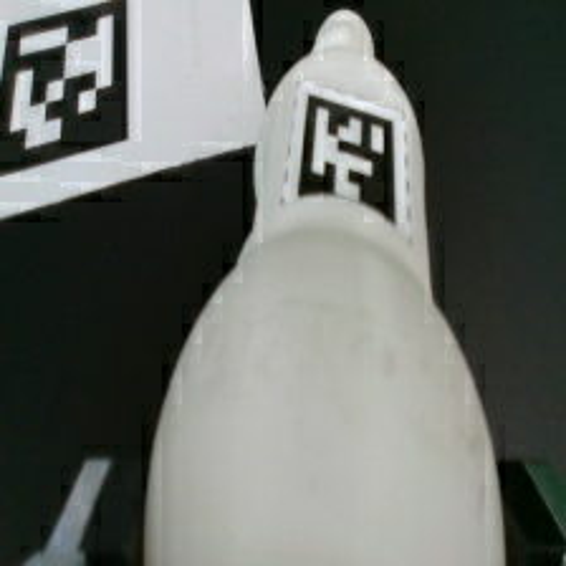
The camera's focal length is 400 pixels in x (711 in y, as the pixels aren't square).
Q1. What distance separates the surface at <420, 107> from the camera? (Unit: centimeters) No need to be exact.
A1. Around 15 cm.

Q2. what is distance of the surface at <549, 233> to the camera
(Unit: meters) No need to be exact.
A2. 0.13 m or so.

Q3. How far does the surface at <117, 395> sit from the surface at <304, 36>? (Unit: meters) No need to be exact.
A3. The distance is about 0.11 m.

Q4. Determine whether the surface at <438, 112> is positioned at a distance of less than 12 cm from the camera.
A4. No

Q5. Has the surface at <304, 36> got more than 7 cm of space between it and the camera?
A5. Yes

